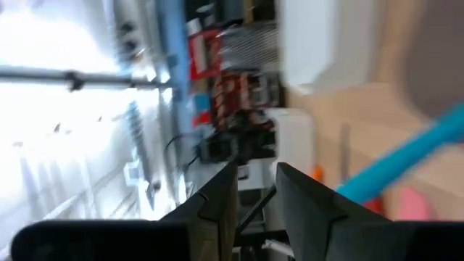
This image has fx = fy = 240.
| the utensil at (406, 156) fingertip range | 0.083 meters |
